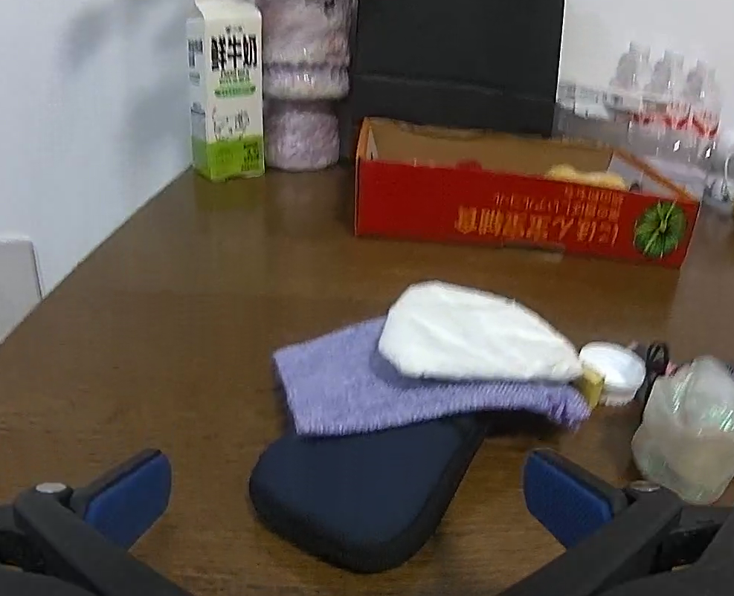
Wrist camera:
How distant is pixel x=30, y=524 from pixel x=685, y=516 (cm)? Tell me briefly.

Looks like 11.5 centimeters.

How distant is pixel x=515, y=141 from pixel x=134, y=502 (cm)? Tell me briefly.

Looks like 64.0 centimeters.

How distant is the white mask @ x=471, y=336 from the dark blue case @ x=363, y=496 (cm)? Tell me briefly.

Looks like 9.6 centimeters.

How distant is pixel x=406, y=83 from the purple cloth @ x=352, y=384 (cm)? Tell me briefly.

Looks like 50.7 centimeters.

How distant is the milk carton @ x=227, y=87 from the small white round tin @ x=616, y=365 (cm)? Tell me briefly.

Looks like 51.6 centimeters.

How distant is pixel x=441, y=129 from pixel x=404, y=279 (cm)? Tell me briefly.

Looks like 31.5 centimeters.

